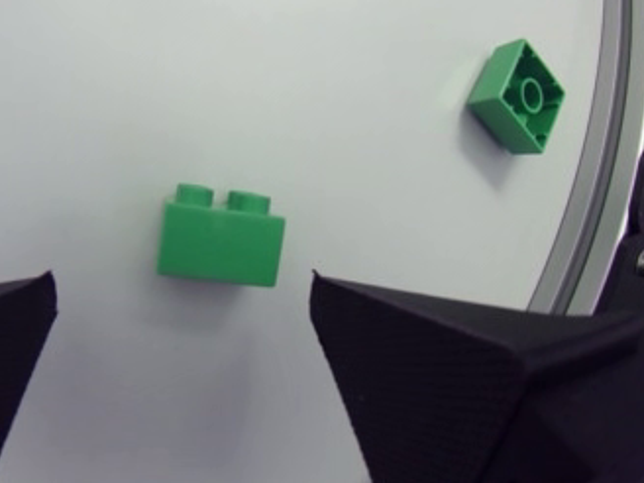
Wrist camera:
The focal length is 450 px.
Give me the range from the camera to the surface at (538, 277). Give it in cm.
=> Around 20 cm
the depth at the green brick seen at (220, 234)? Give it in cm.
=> Around 11 cm
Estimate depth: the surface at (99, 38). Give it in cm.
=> Around 12 cm
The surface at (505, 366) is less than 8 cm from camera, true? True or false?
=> True
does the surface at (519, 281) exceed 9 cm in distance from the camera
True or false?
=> True
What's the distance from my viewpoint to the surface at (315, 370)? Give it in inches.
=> Around 6 in
